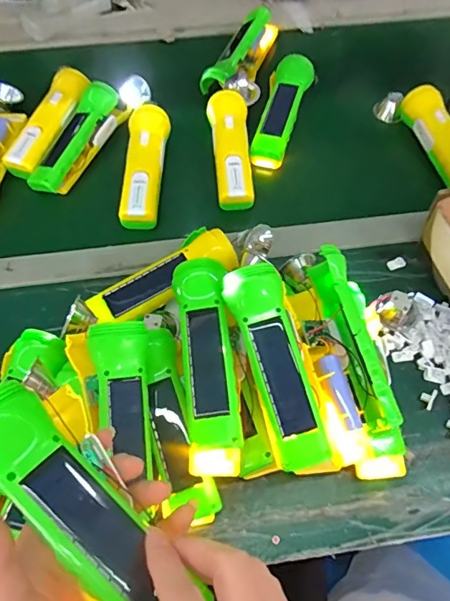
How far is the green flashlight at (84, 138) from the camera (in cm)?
59.7
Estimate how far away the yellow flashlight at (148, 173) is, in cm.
57.5
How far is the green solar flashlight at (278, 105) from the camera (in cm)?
62.3
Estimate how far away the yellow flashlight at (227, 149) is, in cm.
59.7
